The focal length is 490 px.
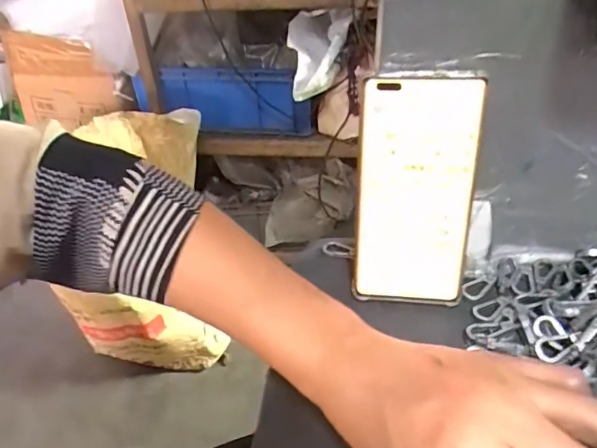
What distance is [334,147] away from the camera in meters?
1.19

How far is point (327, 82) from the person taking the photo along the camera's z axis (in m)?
1.01

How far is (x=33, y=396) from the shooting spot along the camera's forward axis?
3.802 ft

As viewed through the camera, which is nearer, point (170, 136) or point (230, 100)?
point (170, 136)

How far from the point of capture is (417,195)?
0.33 m

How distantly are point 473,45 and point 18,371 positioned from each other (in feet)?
4.20

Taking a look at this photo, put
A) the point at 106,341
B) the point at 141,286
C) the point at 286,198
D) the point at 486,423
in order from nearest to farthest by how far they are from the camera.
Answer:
the point at 486,423
the point at 141,286
the point at 106,341
the point at 286,198

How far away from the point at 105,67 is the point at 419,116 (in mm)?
895

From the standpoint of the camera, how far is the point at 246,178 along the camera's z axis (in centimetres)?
127.7

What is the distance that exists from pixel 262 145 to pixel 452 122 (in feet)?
2.93

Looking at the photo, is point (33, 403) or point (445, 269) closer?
point (445, 269)

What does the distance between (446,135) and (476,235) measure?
9.4 cm

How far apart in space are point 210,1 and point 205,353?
29.90 inches

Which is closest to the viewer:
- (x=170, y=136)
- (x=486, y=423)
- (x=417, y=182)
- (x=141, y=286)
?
(x=486, y=423)

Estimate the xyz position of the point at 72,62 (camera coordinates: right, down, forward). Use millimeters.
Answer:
(-479, -341, 1039)

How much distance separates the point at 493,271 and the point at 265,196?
37.91 inches

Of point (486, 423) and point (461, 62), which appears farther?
point (461, 62)

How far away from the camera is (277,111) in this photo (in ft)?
3.67

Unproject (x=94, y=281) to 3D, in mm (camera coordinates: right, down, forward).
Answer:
(-121, 34, 291)

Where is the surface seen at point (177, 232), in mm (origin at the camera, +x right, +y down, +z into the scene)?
(-70, 5, 284)

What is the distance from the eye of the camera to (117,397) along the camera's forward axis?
113.3 cm

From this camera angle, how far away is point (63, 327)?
4.058 ft

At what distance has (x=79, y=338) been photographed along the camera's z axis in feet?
3.99
